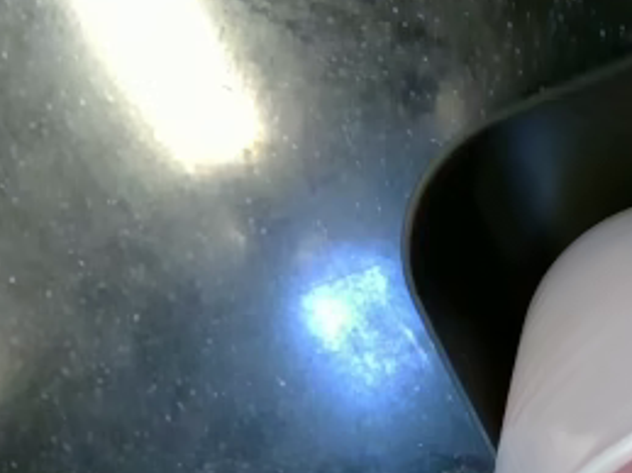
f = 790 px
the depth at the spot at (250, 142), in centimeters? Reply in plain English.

Measured from the camera, the spot at (250, 142) is 15.4 cm away.

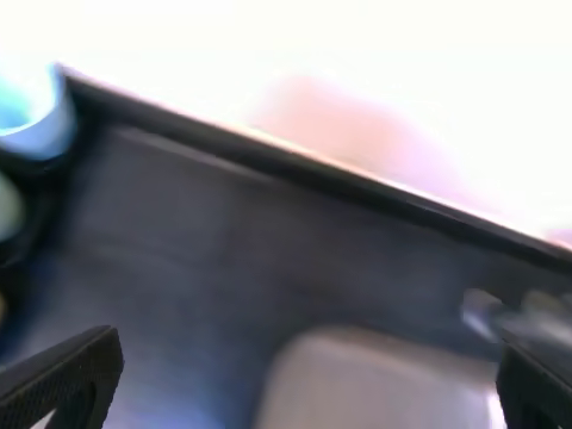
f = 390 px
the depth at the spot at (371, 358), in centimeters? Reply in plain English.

Measured from the camera, the spot at (371, 358) is 40.3 cm away.

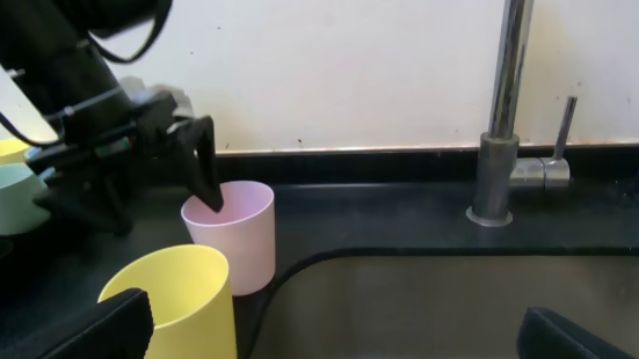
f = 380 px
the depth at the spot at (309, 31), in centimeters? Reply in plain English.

Measured from the camera, the spot at (309, 31) is 45.9 cm away.

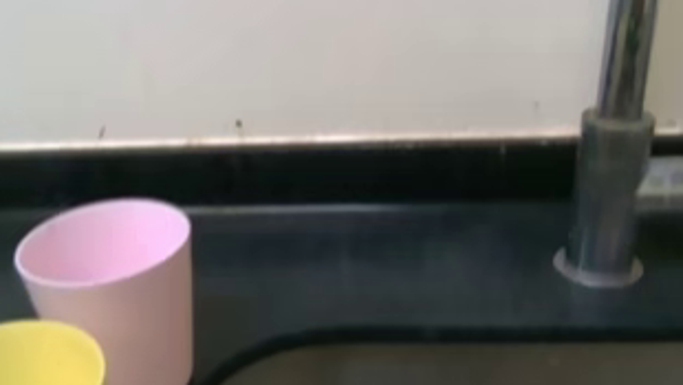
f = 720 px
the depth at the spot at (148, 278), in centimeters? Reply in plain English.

Measured from the camera, the spot at (148, 278) is 30.1 cm away.

